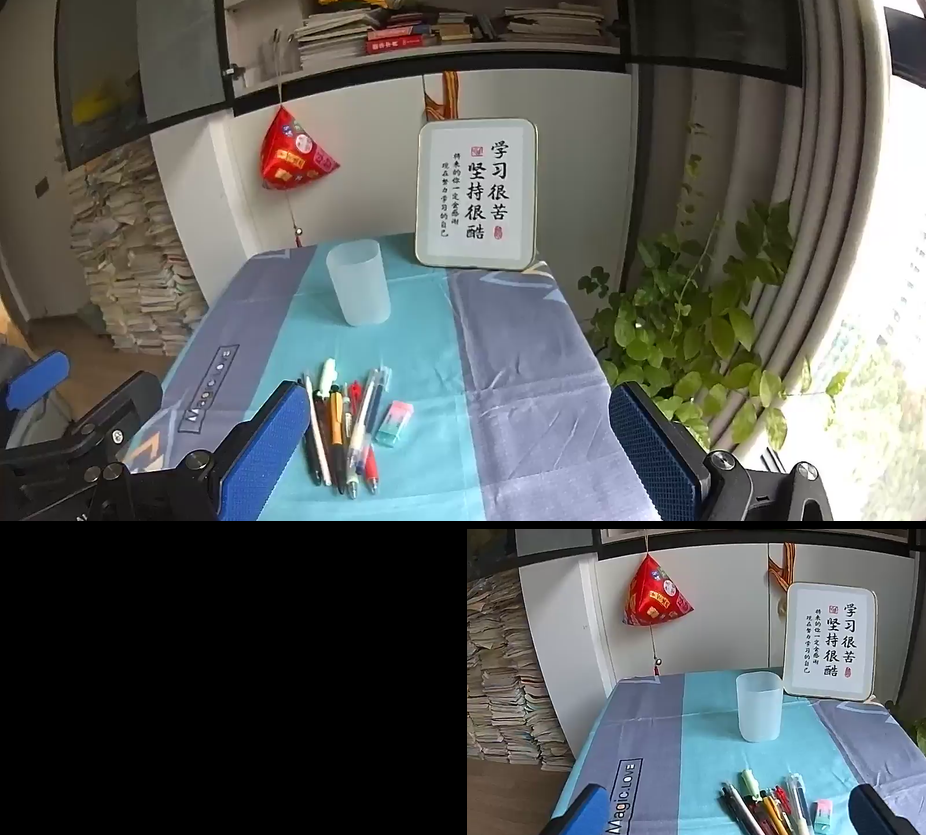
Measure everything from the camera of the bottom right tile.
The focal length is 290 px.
[request] Measure the upright frosted plastic cup near 761,707 to the red hanging ornament near 657,592, straight line.
[reply] 43.9 centimetres
[request] Width of the upright frosted plastic cup near 761,707 greater than 4 centimetres?
[reply] yes
[request] distance from camera to the framed calligraphy sign near 829,639?
[reply] 54.8 centimetres
[request] Along the viewing direction, how far away is the red hanging ornament near 657,592?
[reply] 66.4 centimetres
